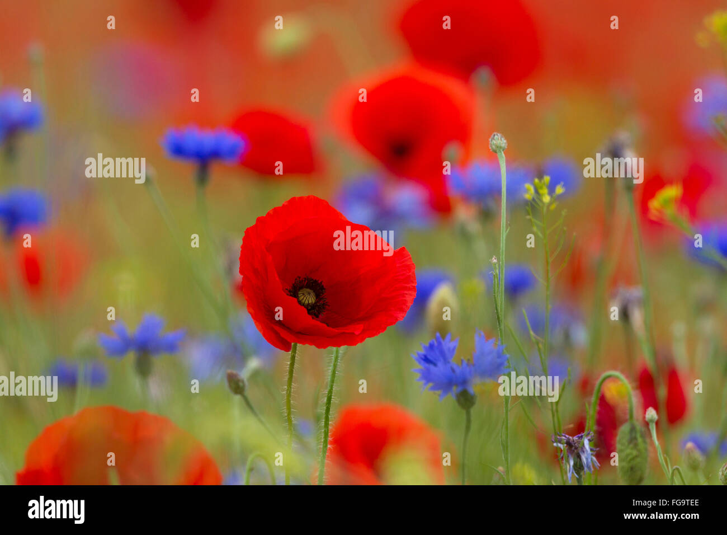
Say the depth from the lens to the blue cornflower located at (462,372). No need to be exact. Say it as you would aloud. eighteen inches
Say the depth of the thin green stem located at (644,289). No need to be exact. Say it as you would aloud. twenty-two inches
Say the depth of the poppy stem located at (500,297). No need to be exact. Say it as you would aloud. eighteen inches
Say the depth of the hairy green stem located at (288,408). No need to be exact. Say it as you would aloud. eighteen inches
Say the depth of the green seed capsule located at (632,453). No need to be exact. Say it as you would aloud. eighteen inches
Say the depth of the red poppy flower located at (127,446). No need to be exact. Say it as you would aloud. nineteen inches
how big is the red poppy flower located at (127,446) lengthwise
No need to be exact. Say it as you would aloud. three inches
